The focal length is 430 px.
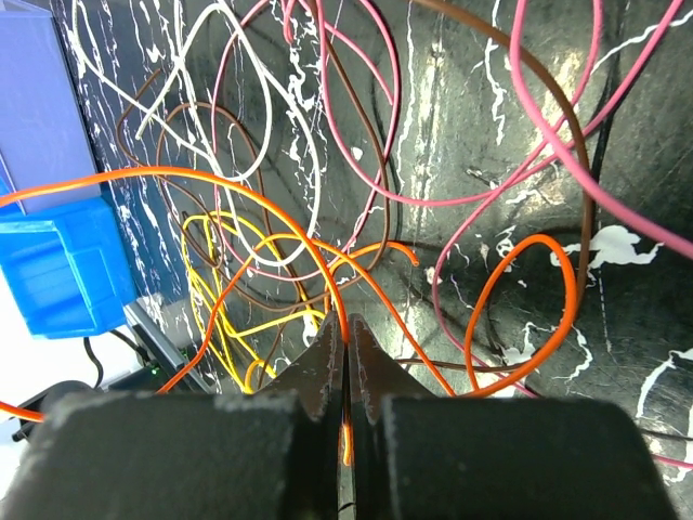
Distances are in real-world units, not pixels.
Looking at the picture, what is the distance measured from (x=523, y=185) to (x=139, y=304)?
551mm

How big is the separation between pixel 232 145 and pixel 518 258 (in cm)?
14.9

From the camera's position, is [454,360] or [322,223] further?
[322,223]

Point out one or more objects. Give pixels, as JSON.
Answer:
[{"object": "thin orange cable", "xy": [164, 172]}]

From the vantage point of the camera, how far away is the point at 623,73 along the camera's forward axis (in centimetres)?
8.2

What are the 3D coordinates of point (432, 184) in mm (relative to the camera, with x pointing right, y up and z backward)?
(24, 24, -126)

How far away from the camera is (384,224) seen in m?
0.146

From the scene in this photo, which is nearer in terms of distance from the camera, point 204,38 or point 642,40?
point 642,40

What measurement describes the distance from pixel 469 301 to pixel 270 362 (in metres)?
0.175

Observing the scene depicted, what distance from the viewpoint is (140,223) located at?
1.267 ft

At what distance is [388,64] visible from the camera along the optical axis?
0.398 ft

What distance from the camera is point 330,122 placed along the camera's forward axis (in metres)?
0.137

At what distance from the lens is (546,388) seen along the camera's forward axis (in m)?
0.123

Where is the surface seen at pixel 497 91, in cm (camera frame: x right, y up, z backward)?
(3.5, 4.2, -10.1)

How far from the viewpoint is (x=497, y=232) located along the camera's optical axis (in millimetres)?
116

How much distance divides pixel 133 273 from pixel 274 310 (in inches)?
12.98

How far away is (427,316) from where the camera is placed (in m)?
0.149

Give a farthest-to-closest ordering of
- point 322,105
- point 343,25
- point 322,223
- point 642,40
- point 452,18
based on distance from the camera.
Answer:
1. point 322,223
2. point 322,105
3. point 343,25
4. point 452,18
5. point 642,40
